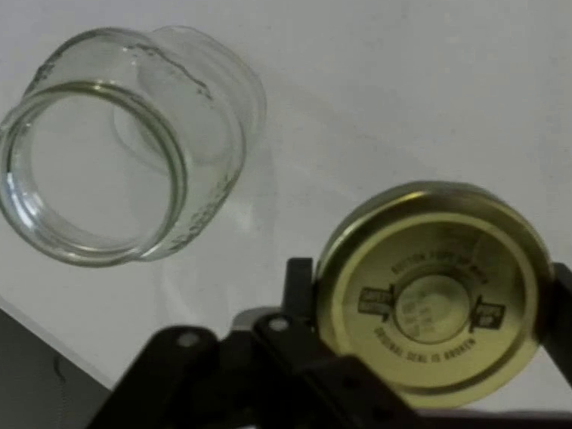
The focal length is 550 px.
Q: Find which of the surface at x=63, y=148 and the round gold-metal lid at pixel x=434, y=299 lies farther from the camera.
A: The surface at x=63, y=148, it's more distant.
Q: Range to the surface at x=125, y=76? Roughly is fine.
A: The depth is 17 centimeters.
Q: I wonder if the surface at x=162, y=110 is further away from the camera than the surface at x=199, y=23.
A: No.
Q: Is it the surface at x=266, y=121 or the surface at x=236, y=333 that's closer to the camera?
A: The surface at x=236, y=333 is nearer the lens.
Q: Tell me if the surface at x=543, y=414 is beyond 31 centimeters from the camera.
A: Yes.
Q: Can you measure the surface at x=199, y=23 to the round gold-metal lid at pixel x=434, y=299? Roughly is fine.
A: Just about 25 centimeters.
